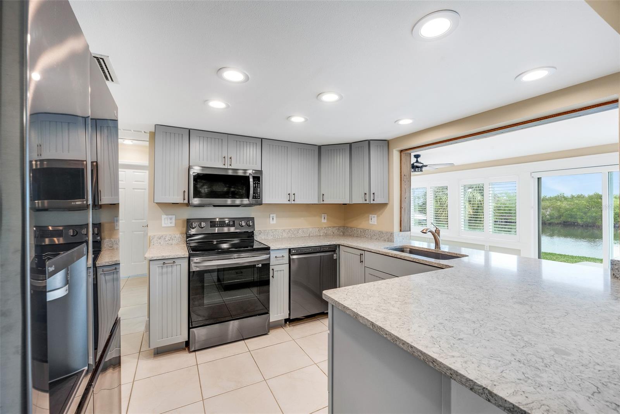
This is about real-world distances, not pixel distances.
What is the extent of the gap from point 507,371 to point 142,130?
3.53m

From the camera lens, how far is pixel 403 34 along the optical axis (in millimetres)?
1297

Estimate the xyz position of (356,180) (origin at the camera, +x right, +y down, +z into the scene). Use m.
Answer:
(0.62, -0.35, 3.45)

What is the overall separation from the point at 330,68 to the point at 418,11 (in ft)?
1.92

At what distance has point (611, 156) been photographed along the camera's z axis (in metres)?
3.56

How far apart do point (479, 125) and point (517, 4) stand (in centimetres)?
144

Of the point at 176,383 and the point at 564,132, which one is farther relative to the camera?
the point at 564,132

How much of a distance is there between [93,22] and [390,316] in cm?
185

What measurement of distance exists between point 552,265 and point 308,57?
7.18 ft

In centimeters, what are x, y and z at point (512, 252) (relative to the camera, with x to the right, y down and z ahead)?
(359, 80, 463)

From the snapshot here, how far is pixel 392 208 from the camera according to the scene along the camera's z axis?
3.32m

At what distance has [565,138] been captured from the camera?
332 centimetres

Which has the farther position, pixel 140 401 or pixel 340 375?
pixel 140 401

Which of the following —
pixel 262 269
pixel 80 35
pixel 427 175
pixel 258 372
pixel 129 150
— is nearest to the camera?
pixel 80 35

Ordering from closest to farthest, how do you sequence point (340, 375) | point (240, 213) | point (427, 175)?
1. point (340, 375)
2. point (240, 213)
3. point (427, 175)

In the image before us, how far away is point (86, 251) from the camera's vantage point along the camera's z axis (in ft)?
2.11

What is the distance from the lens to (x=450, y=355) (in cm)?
78

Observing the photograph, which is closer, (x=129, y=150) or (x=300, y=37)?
(x=300, y=37)

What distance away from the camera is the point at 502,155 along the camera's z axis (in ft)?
14.7

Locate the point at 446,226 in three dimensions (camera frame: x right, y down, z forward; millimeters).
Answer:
(2995, 433, 5742)

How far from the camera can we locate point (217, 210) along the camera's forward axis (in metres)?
3.24

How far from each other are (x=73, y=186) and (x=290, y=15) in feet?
3.65

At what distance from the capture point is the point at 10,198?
35 centimetres
